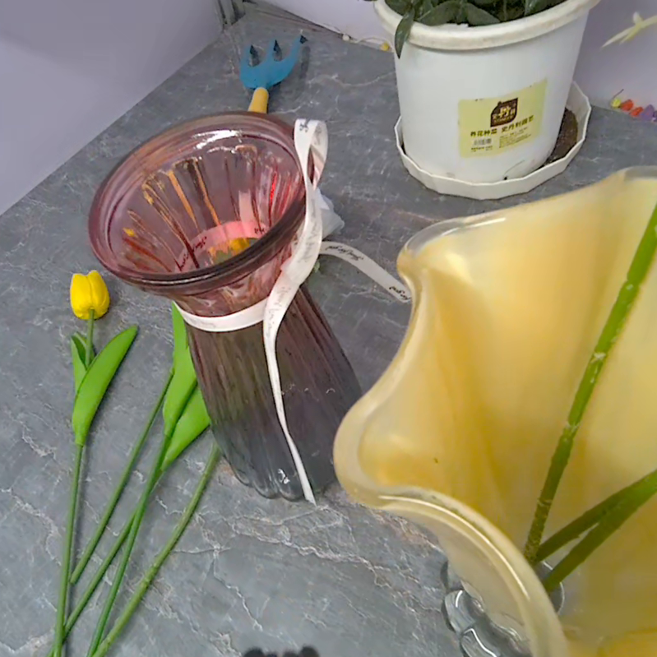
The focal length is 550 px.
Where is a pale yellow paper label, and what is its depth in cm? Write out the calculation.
Pixel: (500, 122)
Opposite edges: (458, 132), (542, 111)
Size in the image = √((542 − 458)² + (132 − 111)²) = 87 px
True size ≈ 6.3 cm
Distance = focal length × true size ÷ size in the image = 550 × 6.3 ÷ 87 = 39.8 cm
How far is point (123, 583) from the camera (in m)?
0.378
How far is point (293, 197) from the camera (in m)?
0.215
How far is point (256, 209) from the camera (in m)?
0.258
